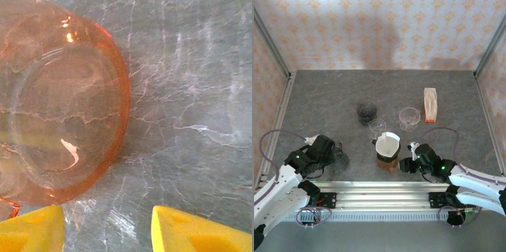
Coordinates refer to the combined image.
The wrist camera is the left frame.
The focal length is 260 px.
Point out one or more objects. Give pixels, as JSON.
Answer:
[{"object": "amber cup", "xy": [32, 116]}]

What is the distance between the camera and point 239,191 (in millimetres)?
106

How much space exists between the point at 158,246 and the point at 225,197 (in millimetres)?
38

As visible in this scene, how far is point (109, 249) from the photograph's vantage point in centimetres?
12.6

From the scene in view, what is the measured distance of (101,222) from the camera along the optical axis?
129 mm

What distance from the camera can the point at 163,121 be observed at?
0.123 m

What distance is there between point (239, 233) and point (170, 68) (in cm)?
7.7

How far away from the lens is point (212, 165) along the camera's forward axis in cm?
11.1

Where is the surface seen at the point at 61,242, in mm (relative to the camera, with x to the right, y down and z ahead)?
(-23, 41, 90)

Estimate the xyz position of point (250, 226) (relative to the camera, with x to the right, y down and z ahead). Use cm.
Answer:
(4.7, 3.8, 10.2)

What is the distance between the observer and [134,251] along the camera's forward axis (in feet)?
0.395

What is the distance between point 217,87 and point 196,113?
0.014 meters

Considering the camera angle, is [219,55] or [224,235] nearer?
[224,235]

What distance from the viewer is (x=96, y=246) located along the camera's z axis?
12.9cm

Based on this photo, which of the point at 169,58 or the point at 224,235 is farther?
the point at 169,58

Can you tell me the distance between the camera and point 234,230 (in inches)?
2.94

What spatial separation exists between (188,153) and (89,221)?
6.1 centimetres
